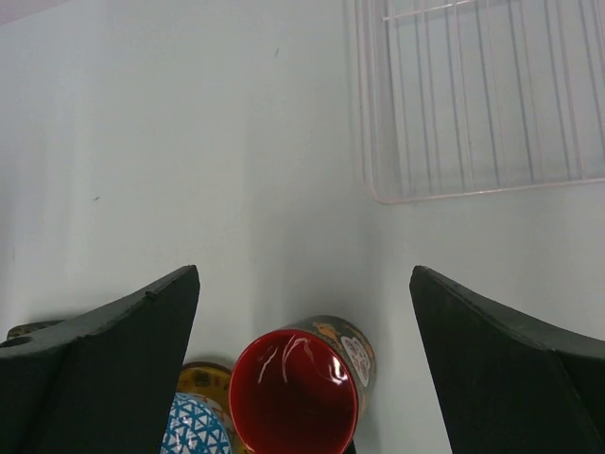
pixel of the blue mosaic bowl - [194, 427]
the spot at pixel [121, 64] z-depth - 52.1 centimetres
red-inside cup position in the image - [295, 392]
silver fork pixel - Not found
